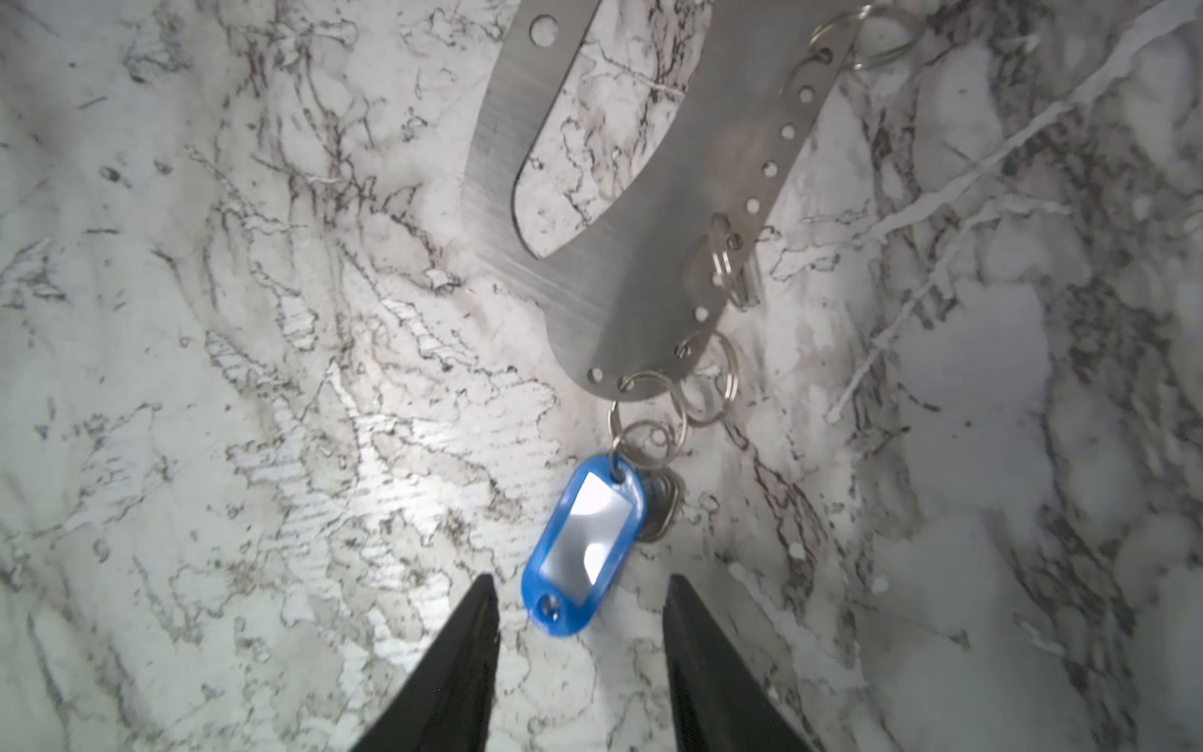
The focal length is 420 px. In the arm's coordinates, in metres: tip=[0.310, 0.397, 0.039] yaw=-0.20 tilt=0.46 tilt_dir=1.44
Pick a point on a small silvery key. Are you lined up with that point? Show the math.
Small silvery key: at (664, 511)
Spot straight below the gripper: (580, 560)
Error right in the image: about 0.023 m
Error up in the image: about 0.012 m
Image right, in the arm's axes = (cos(yaw), sin(yaw)) = (cos(-0.20), sin(-0.20)) = (0.980, -0.199)
Image up, in the arm's axes = (-sin(yaw), cos(yaw)) = (0.199, 0.980)
Move = error right * image right + error up * image up = 0.023 * (0.980, -0.199) + 0.012 * (0.199, 0.980) = (0.025, 0.007) m
Goal = tip + move = (0.310, 0.397) + (0.025, 0.007) = (0.335, 0.404) m
Length of the move = sqrt(0.025^2 + 0.007^2) = 0.026 m
Lined up (within 0.02 m)? 0.026 >= 0.02, so no
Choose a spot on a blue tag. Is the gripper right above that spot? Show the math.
Blue tag: at (586, 540)
Spot straight below the gripper: (580, 560)
Error right in the image: about 0.001 m
Error up in the image: about 0.005 m
Image right, in the arm's axes = (cos(yaw), sin(yaw)) = (cos(-0.20), sin(-0.20)) = (0.980, -0.199)
Image up, in the arm's axes = (-sin(yaw), cos(yaw)) = (0.199, 0.980)
Move = error right * image right + error up * image up = 0.001 * (0.980, -0.199) + 0.005 * (0.199, 0.980) = (0.002, 0.005) m
Goal = tip + move = (0.310, 0.397) + (0.002, 0.005) = (0.312, 0.402) m
Length of the move = sqrt(0.002^2 + 0.005^2) = 0.005 m
Lined up (within 0.02 m)? 0.005 < 0.02, so yes
